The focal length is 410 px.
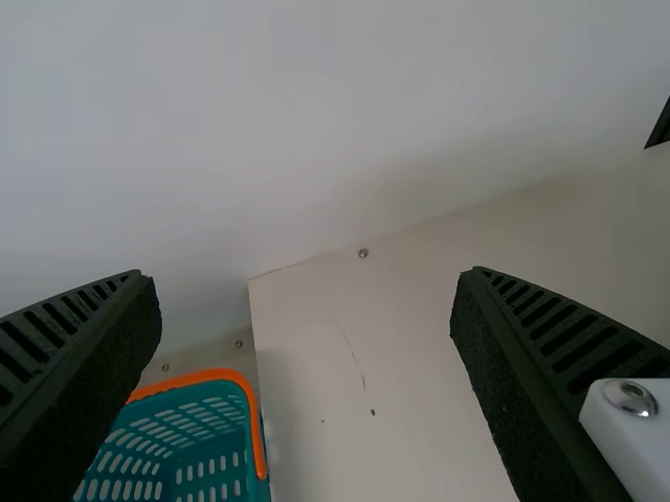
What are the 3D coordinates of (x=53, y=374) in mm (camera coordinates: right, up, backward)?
(-52, -24, -74)

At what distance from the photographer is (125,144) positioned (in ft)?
1.248

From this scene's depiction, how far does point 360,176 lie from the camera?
47.8cm

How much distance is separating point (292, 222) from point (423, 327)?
206 mm

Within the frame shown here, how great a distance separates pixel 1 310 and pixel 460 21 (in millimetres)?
640

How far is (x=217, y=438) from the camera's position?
1.970 feet

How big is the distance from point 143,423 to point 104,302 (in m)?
0.516

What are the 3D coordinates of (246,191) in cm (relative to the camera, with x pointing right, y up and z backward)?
(-9.9, 5.9, -45.9)

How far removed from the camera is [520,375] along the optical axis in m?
0.078

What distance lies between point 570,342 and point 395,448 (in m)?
0.395

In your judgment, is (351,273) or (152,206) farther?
(351,273)

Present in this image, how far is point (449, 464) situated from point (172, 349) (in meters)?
0.487

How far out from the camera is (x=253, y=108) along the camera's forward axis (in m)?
0.380

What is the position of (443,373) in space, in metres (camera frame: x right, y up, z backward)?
(0.121, -0.144, -0.454)

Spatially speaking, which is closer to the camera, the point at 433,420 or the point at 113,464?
the point at 433,420

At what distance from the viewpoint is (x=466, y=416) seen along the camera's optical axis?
16.73 inches

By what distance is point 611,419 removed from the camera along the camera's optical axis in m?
0.060

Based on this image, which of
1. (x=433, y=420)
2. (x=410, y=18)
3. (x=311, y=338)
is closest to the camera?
(x=410, y=18)

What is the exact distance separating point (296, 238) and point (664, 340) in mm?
424

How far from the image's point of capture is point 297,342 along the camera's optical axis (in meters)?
0.518

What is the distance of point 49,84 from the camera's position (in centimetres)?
32.5

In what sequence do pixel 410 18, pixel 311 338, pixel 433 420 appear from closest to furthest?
pixel 410 18
pixel 433 420
pixel 311 338

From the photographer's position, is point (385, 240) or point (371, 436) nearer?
point (371, 436)
